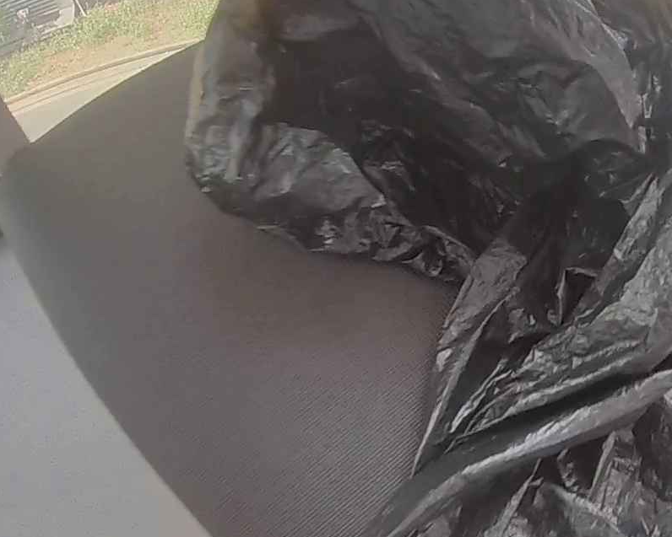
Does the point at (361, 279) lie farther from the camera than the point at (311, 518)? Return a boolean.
True
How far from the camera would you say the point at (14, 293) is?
Approx. 63.2cm.
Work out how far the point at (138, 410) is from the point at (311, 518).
Approx. 7.7cm.
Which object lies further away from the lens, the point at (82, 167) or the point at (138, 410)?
The point at (82, 167).
